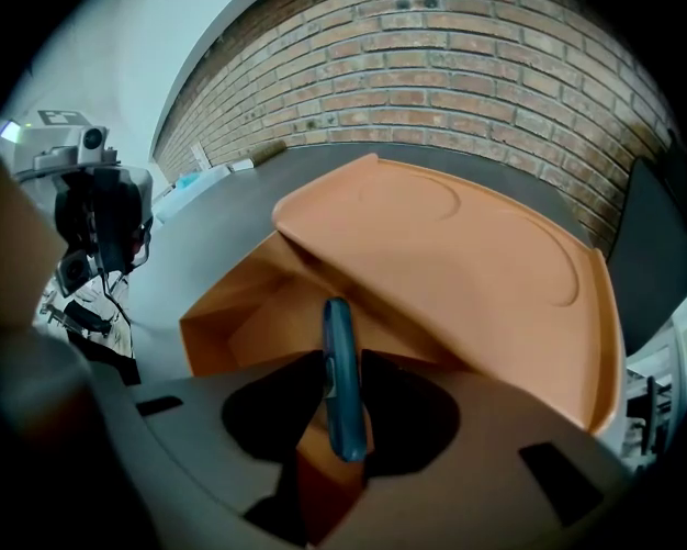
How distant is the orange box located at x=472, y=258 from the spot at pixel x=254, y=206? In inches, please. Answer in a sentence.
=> Between the spot at pixel x=254, y=206 and the orange box located at x=472, y=258, the distance is 14.8 in.
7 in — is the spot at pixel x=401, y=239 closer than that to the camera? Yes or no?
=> Yes
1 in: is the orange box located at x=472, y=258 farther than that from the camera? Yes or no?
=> Yes
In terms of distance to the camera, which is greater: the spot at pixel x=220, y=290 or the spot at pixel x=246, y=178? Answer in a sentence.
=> Between the spot at pixel x=220, y=290 and the spot at pixel x=246, y=178, the greater distance from the camera belongs to the spot at pixel x=246, y=178.
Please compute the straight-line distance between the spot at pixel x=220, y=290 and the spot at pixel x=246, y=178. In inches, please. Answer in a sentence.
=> A straight line from the spot at pixel x=220, y=290 to the spot at pixel x=246, y=178 would be 22.0 in long.
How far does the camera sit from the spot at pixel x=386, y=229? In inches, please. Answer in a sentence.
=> The spot at pixel x=386, y=229 is at a depth of 3.9 in.
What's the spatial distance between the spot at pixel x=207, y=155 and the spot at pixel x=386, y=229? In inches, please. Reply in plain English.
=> Straight-line distance, the spot at pixel x=207, y=155 to the spot at pixel x=386, y=229: 66.6 in.
